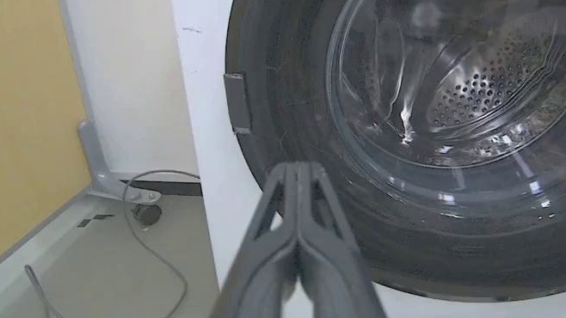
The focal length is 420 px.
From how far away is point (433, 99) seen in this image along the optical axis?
0.46 metres

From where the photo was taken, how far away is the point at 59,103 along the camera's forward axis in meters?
1.03

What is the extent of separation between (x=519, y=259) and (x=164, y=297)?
67.2 centimetres

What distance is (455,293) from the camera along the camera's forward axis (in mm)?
470

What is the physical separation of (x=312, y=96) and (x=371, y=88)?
0.230 ft

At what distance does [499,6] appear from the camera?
400 mm

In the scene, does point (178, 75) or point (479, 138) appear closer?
point (479, 138)

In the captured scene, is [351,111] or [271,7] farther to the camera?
[351,111]

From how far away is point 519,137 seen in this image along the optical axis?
466 millimetres

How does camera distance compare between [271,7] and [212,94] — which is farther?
[212,94]

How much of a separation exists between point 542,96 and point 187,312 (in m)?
0.70

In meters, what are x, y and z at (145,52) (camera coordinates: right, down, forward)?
(-0.337, -0.262, 1.047)

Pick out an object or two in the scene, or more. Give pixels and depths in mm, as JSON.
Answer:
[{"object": "door", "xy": [509, 65], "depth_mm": 433}]

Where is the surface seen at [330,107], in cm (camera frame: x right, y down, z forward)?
(5.2, -5.7, 45.5)

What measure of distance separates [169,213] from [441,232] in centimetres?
83.8

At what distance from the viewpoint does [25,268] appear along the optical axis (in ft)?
3.17

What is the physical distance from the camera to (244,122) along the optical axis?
42.9 cm

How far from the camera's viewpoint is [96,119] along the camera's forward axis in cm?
116.0
